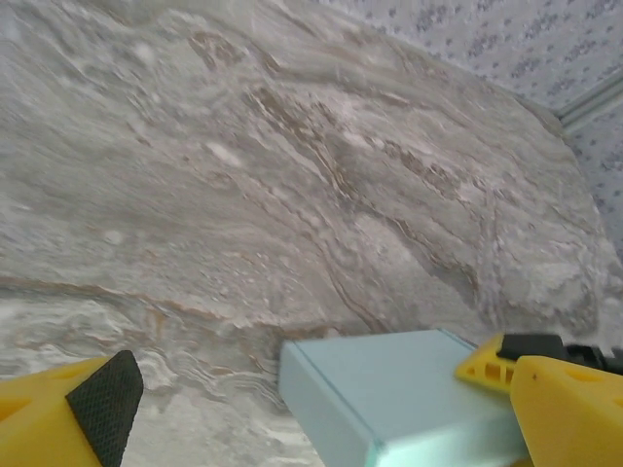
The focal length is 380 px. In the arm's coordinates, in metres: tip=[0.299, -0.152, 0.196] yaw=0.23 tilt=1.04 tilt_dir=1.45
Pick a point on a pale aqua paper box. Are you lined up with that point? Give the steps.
Pale aqua paper box: pixel (377, 401)
Going straight down, the gripper lands at: (173, 414)
Gap right in the picture ~ 0.096 m
Gap up in the picture ~ 0.005 m
Picture right, in the arm's axes = (cos(yaw), sin(yaw)) = (cos(0.23), sin(0.23)) = (0.974, 0.228)
Picture up, in the arm's axes = (-sin(yaw), cos(yaw)) = (-0.228, 0.974)
Move = gap right * picture right + gap up * picture up = 0.096 * (0.974, 0.228) + 0.005 * (-0.228, 0.974) = (0.092, 0.027) m
New position = tip + move = (0.299, -0.152) + (0.092, 0.027) = (0.391, -0.125) m
Length of the move = sqrt(0.092**2 + 0.027**2) = 0.096 m
Lined up (within 0.02 m)? 0.096 >= 0.02, so no
